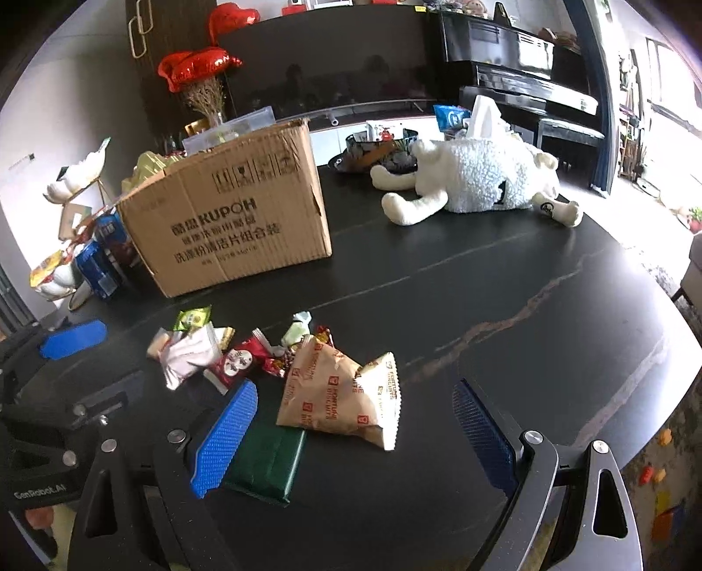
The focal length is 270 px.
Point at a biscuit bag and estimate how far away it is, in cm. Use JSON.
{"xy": [330, 393], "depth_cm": 15.8}
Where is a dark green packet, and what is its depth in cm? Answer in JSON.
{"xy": [262, 471], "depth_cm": 14.7}
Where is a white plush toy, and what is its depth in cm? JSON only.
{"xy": [483, 171], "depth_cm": 29.7}
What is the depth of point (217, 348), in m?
0.223
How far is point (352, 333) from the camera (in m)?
0.232
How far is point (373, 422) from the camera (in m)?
0.153
